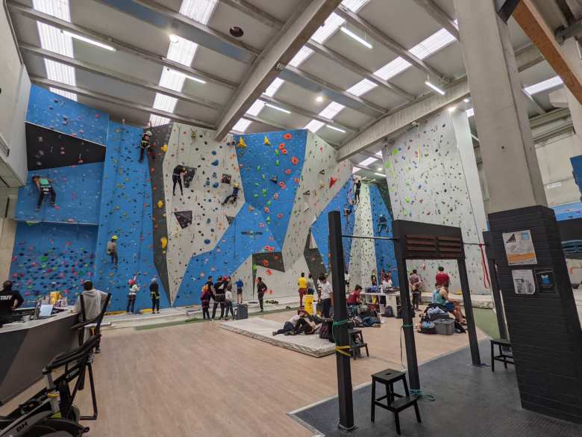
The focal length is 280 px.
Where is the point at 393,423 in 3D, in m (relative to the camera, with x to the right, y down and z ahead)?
(0.99, 1.97, 2.69)

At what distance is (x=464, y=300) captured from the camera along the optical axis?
4395 millimetres

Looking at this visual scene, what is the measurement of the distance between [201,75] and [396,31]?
636 cm

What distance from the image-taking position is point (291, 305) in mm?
11422

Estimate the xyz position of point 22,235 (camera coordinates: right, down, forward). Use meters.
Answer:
(-8.44, 0.54, 8.79)

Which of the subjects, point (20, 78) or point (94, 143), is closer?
point (20, 78)

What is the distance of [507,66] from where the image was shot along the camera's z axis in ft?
10.8

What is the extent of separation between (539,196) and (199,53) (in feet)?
30.8

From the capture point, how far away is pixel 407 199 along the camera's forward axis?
1323 cm

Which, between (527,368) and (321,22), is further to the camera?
(321,22)

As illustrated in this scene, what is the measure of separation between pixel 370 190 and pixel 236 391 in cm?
1709

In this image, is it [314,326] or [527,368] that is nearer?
[527,368]

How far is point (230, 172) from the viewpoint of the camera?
485 inches

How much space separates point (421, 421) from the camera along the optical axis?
106 inches

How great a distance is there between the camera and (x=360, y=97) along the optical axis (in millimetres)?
11734

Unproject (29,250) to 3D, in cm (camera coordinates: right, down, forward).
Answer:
(-824, 101, 883)

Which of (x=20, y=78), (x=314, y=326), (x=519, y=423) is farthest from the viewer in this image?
(x=20, y=78)

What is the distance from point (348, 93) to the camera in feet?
37.4

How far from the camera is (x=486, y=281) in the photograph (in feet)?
34.2

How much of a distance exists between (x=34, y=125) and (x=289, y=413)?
11.0m

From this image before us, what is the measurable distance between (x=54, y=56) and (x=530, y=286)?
12.4 metres

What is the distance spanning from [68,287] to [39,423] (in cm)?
920

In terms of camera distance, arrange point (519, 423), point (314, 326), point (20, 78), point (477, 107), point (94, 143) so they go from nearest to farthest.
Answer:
1. point (519, 423)
2. point (477, 107)
3. point (314, 326)
4. point (20, 78)
5. point (94, 143)
